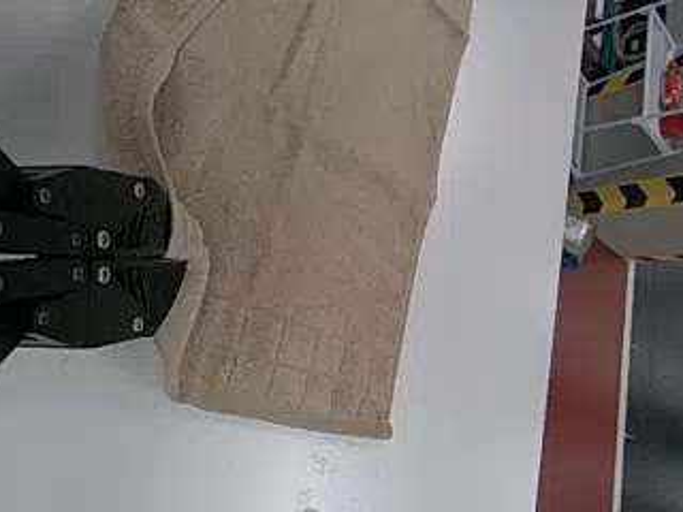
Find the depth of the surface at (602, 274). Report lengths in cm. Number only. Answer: 256.4
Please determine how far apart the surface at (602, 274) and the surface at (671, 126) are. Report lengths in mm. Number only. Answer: 955
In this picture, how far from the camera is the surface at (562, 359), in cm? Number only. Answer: 220.0
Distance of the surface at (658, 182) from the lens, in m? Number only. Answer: 2.011
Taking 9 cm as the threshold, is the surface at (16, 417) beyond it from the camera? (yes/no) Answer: Yes.
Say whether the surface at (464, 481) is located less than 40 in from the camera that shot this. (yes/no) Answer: Yes.
